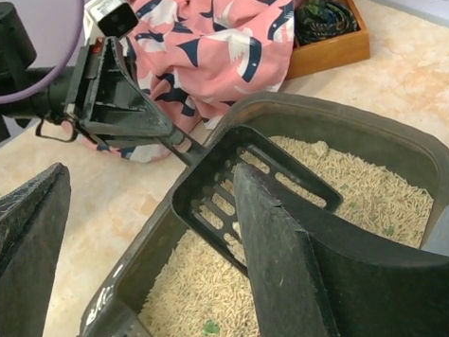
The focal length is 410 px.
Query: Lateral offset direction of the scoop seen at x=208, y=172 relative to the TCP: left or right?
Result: Right.
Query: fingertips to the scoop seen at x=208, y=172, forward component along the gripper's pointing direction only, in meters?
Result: 0.111 meters.
